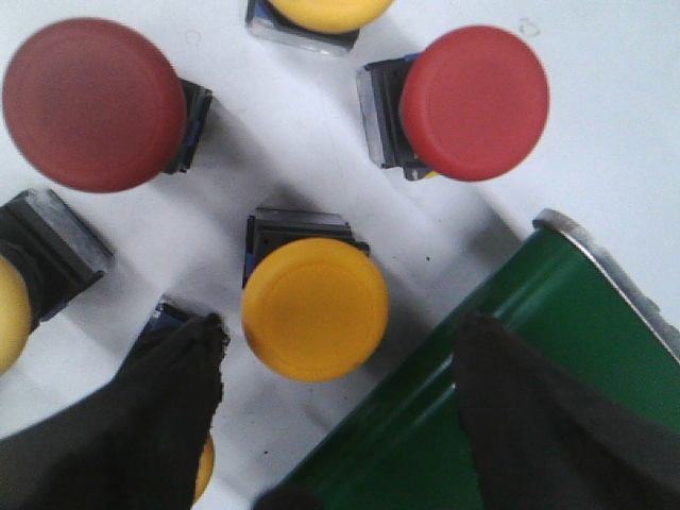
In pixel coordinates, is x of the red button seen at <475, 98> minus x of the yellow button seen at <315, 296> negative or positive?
positive
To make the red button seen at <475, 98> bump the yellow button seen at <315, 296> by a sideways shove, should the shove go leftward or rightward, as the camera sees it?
leftward
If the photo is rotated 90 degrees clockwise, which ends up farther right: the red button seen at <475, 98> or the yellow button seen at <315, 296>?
the red button
